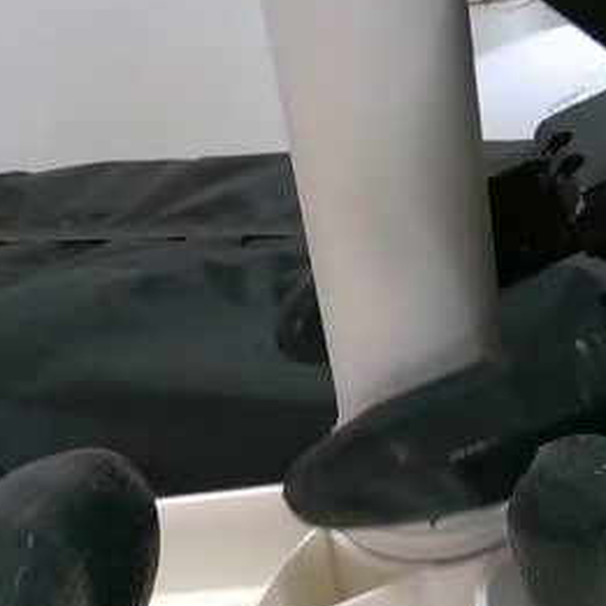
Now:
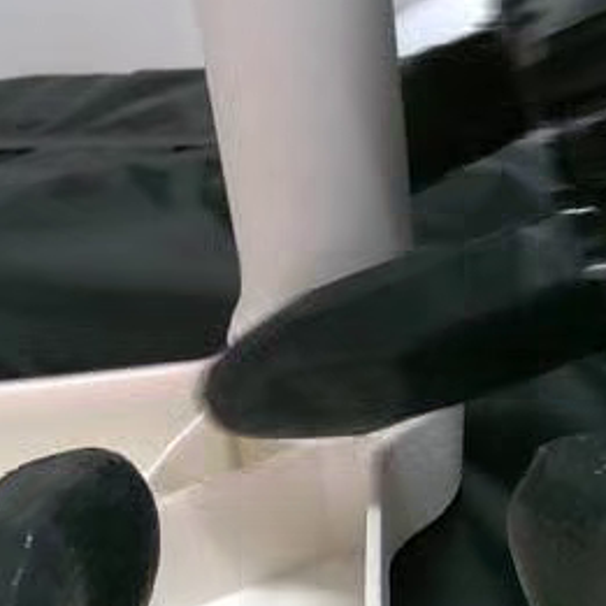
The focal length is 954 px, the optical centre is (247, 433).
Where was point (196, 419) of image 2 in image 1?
[299, 543]
